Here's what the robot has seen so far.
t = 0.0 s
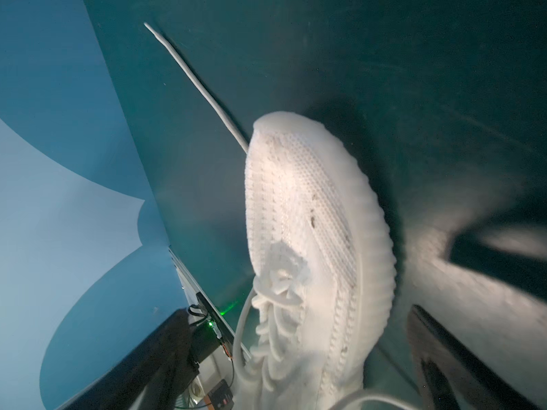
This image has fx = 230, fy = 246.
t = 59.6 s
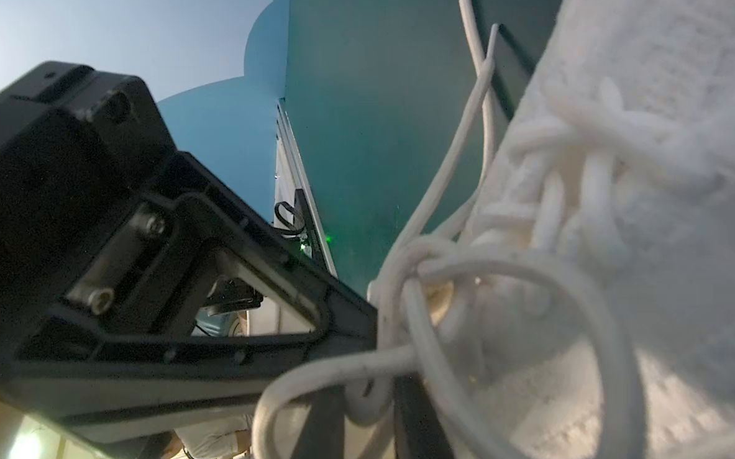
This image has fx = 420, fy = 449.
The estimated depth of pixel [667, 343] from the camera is 86 mm.
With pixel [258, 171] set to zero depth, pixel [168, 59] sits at -201 mm.
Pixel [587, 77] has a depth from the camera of 78 mm.
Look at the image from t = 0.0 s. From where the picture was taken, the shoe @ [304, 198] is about 105 mm away.
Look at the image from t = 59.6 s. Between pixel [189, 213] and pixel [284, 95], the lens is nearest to pixel [189, 213].
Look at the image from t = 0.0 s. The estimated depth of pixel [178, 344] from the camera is 98 mm.
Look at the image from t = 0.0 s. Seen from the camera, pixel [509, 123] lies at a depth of 63 mm.
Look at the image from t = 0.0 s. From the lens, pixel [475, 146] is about 72 mm away.
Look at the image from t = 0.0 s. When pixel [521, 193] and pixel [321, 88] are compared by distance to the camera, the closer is pixel [521, 193].
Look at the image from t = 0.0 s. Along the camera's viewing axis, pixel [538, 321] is 78 mm out.
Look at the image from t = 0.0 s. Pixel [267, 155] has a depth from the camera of 113 mm.
